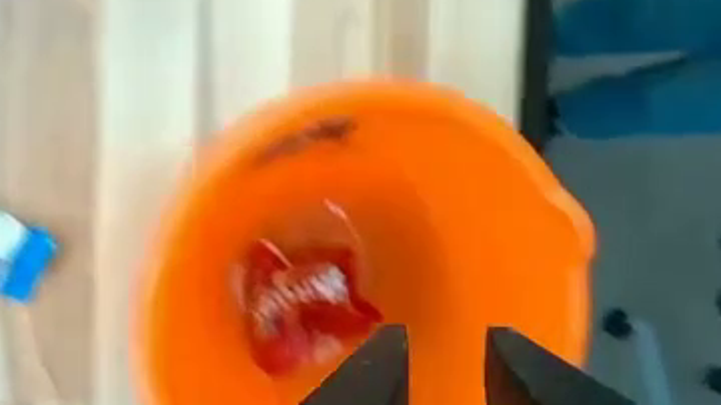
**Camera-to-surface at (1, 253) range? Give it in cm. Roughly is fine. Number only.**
29

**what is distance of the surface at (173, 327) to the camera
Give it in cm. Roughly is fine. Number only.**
20

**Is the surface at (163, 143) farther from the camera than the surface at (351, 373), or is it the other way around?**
surface at (163, 143)

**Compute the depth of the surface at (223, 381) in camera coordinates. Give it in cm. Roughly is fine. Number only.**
28

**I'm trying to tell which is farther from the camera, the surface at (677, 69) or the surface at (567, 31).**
surface at (567, 31)

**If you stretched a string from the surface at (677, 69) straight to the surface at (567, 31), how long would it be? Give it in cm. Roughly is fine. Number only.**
28

